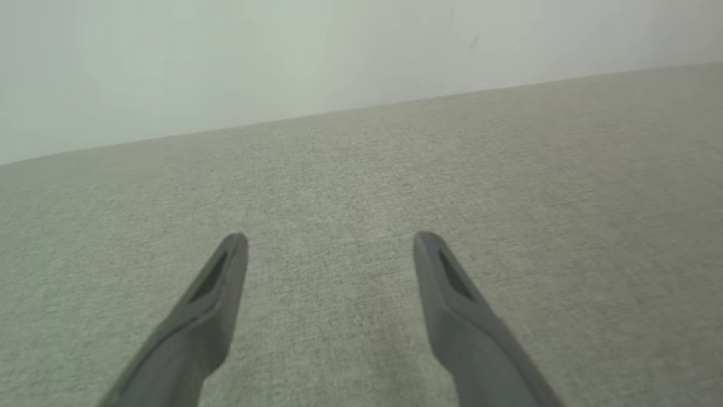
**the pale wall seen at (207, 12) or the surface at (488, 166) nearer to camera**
It looks like the surface at (488, 166) is nearer.

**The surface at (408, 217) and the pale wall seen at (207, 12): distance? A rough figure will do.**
Looks like 15 in.

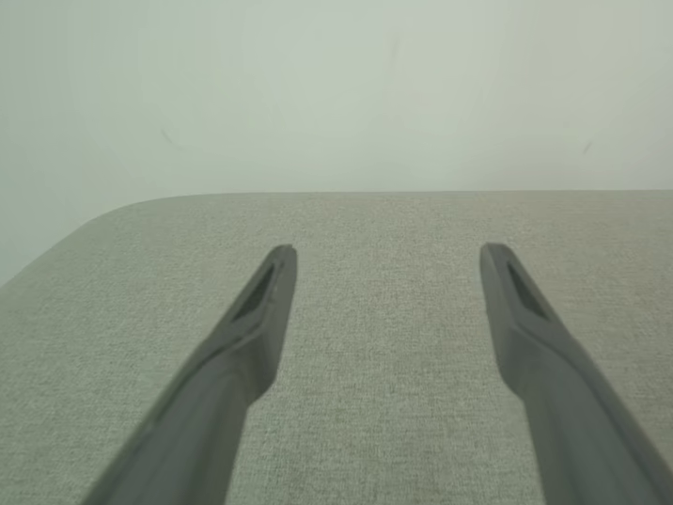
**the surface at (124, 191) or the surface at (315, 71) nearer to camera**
It looks like the surface at (315, 71) is nearer.

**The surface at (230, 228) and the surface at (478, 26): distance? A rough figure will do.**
Looks like 16 in.

